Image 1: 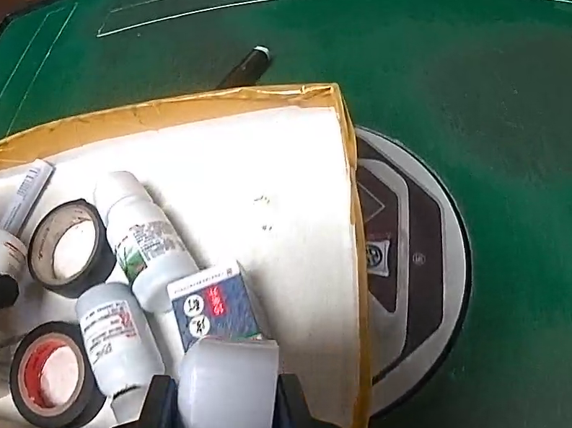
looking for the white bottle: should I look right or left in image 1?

left

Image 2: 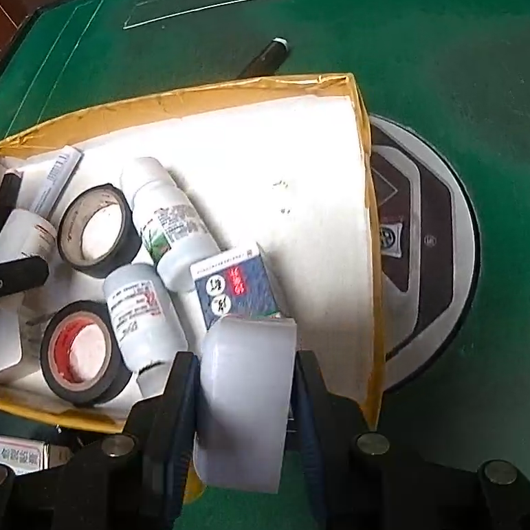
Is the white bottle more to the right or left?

left

